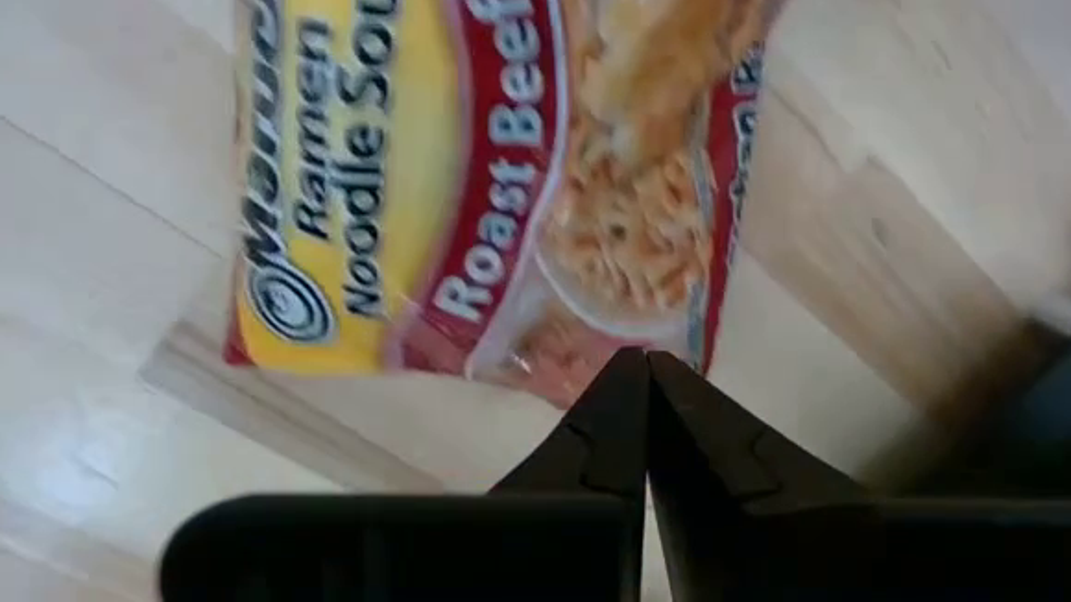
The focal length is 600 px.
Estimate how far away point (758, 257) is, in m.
0.172
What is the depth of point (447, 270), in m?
0.120
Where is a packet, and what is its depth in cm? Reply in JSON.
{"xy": [499, 84], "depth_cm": 10.7}
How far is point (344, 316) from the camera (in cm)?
12.4
